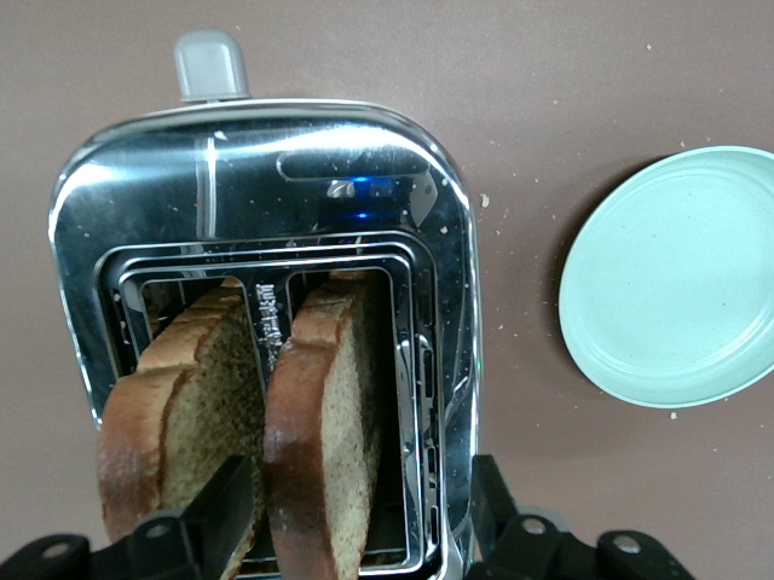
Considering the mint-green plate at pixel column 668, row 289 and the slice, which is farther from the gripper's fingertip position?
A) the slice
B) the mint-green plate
B
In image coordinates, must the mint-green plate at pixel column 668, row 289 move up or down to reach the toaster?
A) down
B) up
B
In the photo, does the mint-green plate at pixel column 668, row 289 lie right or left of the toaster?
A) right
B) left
A
